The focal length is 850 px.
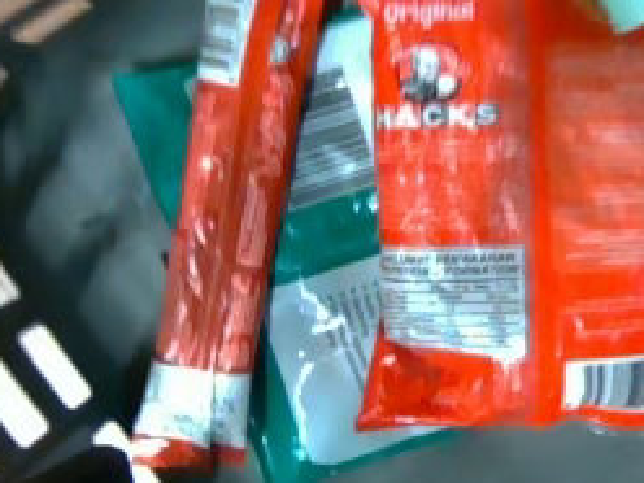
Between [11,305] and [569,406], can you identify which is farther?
[11,305]

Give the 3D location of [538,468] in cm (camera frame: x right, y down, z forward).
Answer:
(7.2, 7.6, 27.6)

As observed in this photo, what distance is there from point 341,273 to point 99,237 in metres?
0.075

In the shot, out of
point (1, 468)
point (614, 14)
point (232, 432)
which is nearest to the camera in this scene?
point (614, 14)

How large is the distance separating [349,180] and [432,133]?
41 mm

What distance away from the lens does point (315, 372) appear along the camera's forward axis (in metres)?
0.267

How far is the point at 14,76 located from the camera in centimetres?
26.9

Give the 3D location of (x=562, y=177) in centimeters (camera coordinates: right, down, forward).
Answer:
(6.4, -1.7, 22.0)

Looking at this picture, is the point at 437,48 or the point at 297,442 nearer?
the point at 437,48

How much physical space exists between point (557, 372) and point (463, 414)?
0.028 m

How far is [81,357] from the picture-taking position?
0.281 meters

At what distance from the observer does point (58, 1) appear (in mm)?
241

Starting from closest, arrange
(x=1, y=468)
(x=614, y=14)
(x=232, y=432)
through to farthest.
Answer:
(x=614, y=14)
(x=1, y=468)
(x=232, y=432)

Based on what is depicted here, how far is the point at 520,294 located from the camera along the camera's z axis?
22.6cm

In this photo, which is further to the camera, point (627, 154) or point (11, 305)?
point (11, 305)

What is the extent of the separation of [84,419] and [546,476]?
14.3 cm

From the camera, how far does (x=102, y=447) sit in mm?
264

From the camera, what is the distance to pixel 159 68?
26.8 cm

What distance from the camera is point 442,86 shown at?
0.222 meters

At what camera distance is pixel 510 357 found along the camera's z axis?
9.03 inches

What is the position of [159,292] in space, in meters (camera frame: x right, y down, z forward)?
(-0.048, 0.015, 0.282)

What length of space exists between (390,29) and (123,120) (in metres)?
0.093

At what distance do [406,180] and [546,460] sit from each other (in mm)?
114
